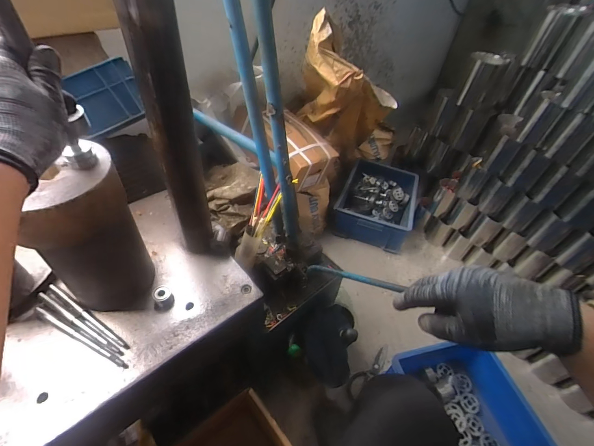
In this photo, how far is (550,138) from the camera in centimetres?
76.7

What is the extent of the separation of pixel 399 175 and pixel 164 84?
1.14 m

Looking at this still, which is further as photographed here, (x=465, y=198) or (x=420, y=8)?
(x=420, y=8)

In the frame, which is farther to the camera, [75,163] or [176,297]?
[176,297]

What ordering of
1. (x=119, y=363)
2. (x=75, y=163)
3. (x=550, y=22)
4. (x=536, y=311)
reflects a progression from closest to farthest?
(x=536, y=311) < (x=75, y=163) < (x=119, y=363) < (x=550, y=22)

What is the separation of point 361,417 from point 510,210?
0.85 metres

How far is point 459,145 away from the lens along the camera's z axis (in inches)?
46.63

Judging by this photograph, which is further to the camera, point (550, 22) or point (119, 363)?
point (550, 22)

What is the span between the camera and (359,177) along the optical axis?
1292mm

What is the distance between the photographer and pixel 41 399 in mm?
425

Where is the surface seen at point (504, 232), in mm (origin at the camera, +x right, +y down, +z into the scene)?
(684, 31, 1002)

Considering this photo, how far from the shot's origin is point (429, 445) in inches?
15.57

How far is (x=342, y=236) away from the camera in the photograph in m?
1.23

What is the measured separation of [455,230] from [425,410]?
91.5 centimetres

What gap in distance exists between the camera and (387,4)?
134.3 cm

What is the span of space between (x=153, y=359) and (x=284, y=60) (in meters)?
1.15

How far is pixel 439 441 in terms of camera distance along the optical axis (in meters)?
0.40

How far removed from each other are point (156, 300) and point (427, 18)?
1712mm

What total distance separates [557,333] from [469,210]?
2.983ft

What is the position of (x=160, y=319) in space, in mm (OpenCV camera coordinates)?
(-233, 166, 521)

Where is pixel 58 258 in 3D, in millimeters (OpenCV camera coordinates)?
(-337, 50, 428)

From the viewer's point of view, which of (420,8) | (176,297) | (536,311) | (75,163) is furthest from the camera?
(420,8)

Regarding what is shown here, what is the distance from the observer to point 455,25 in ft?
5.08
